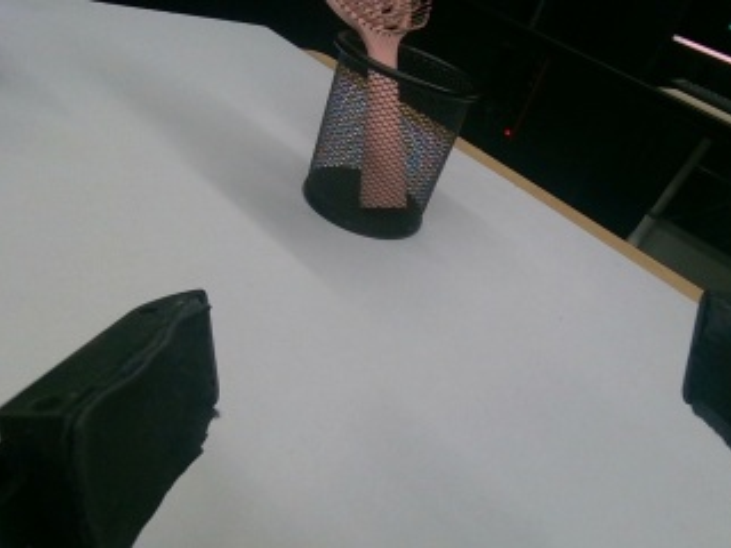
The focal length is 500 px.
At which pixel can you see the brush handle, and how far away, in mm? (x=382, y=126), 274 millimeters
